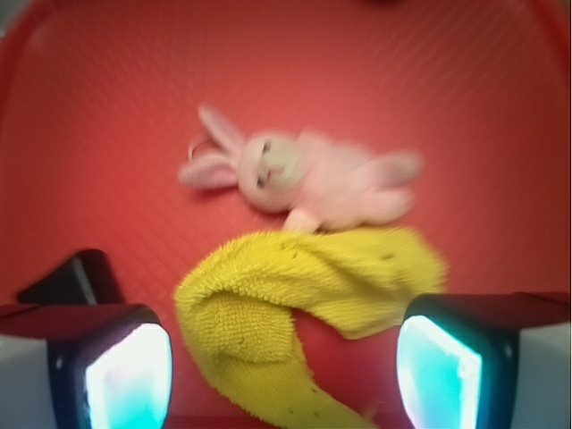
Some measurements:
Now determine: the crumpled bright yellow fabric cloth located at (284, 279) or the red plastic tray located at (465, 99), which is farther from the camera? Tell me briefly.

It's the red plastic tray.

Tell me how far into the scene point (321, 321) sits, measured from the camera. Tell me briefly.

It's 135 mm away.

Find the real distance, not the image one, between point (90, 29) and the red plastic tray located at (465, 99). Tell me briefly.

Around 243 mm, point to point.

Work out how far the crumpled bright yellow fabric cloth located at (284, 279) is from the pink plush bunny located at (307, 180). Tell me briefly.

Estimated: 42 mm.

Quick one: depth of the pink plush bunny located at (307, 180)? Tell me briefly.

The depth is 123 mm.

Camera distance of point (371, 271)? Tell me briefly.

113 mm.

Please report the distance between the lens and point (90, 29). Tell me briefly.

About 188 mm from the camera.

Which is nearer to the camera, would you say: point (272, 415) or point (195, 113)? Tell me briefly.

Going with point (272, 415).

